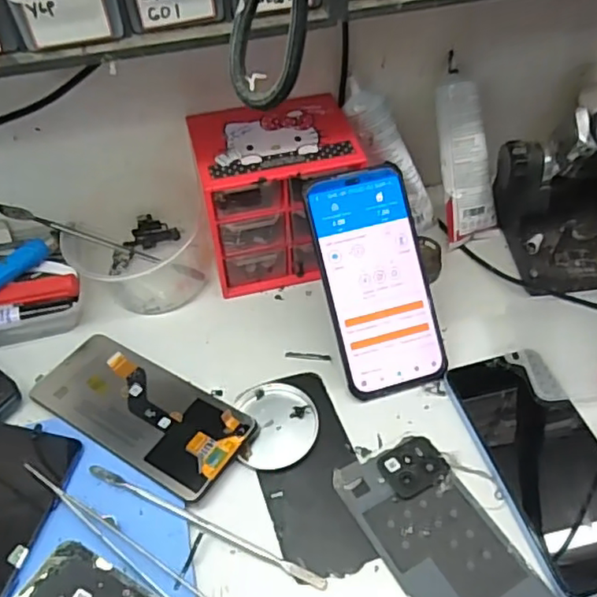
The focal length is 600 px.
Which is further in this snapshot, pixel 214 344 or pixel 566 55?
pixel 566 55

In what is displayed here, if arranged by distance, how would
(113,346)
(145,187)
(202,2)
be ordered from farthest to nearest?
(145,187) > (113,346) > (202,2)

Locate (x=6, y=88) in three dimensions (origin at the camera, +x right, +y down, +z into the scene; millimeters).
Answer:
(-215, -155, 442)

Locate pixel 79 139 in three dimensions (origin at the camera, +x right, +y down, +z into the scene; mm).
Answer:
(-179, -130, 490)

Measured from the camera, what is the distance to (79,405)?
17.19 inches

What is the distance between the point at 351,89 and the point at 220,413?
28.5 cm

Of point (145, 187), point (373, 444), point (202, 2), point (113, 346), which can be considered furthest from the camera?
point (145, 187)

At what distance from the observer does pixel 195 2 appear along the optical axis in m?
0.323

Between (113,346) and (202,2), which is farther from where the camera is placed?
(113,346)

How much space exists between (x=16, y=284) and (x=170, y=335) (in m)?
0.133

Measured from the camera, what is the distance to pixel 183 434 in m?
0.416

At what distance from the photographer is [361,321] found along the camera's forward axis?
44.2 centimetres

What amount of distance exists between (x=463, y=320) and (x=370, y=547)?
19.8 cm

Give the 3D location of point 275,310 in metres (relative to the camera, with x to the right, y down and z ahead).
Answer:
(-0.020, 0.010, 0.508)

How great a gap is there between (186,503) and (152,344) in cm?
14.1

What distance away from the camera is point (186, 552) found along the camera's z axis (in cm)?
36.7

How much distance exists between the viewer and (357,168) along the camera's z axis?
45.0 cm

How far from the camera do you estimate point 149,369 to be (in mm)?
457

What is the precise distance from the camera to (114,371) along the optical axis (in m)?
0.454

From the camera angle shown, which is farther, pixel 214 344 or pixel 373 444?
pixel 214 344

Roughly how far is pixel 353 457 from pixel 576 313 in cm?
20.4

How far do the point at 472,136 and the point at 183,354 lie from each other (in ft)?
0.991

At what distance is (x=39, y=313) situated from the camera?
47.4 centimetres
